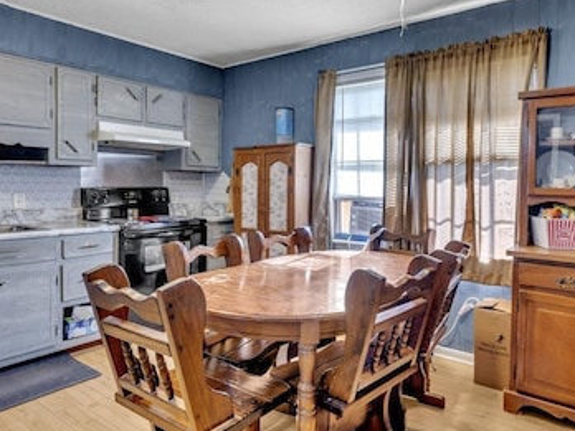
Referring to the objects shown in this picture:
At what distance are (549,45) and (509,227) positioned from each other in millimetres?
1222

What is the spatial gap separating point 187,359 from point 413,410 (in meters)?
1.70

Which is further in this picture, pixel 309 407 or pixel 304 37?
pixel 304 37

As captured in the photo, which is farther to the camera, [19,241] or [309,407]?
[19,241]

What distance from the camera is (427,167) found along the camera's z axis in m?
3.25

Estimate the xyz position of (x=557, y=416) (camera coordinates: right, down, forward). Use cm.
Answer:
(144, 106, 228)

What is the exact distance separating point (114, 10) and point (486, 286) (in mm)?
3449

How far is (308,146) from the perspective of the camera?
4064 mm

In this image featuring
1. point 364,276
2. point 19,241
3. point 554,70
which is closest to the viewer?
point 364,276

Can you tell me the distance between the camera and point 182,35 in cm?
395

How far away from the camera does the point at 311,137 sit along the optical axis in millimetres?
4172

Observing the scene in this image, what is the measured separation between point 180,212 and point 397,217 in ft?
8.14

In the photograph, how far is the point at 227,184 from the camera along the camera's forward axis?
16.6ft

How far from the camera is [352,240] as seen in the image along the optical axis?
12.9ft

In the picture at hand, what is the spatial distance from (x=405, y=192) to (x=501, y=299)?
102 centimetres

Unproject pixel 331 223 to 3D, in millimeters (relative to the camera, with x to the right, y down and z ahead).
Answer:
(422, 64, 4025)

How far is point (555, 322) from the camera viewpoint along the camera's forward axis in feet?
7.37

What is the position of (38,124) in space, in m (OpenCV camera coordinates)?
(-1.87, -0.71, 3.57)

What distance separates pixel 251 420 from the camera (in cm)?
159

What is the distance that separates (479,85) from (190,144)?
2794mm

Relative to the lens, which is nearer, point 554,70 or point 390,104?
point 554,70

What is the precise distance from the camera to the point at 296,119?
14.1 feet

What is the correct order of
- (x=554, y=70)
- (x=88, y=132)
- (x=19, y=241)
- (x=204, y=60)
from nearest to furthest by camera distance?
(x=554, y=70), (x=19, y=241), (x=88, y=132), (x=204, y=60)
